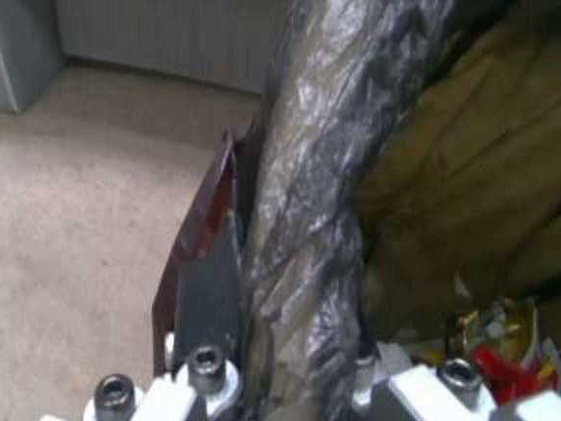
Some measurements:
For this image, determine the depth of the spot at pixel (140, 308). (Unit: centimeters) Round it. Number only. 49
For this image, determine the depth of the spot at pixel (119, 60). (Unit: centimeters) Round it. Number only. 74
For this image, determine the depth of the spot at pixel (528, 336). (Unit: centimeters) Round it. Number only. 25
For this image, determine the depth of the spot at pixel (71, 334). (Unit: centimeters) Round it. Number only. 46
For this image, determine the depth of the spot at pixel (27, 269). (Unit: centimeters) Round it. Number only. 50
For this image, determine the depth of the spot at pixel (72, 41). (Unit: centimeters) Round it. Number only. 73
